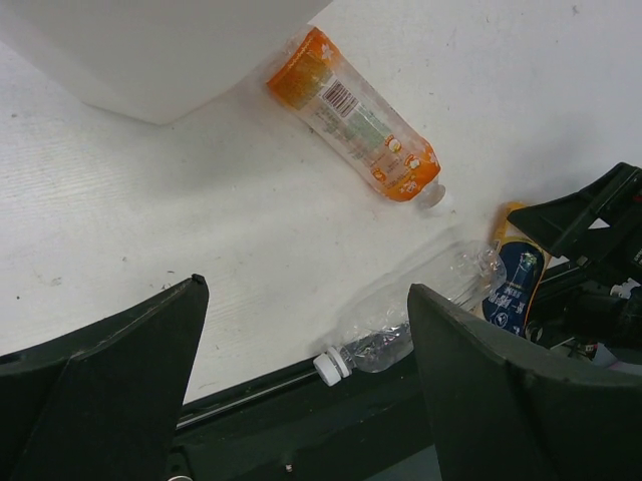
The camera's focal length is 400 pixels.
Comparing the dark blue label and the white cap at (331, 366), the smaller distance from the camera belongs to the white cap.
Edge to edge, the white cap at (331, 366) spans 2.5 centimeters.
